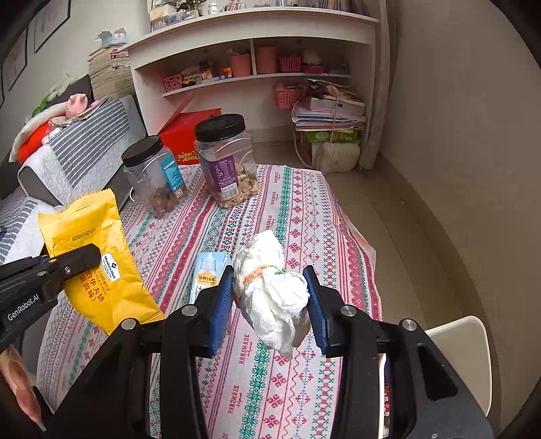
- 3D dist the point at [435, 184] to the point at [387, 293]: 422 millimeters
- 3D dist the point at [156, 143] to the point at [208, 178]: 127 millimeters
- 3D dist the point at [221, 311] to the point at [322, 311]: 43 millimeters
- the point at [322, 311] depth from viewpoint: 78 millimeters
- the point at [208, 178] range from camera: 390 millimeters
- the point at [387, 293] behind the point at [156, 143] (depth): 167 millimeters
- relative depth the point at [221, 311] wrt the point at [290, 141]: -1101 millimeters
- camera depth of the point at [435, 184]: 555 millimeters
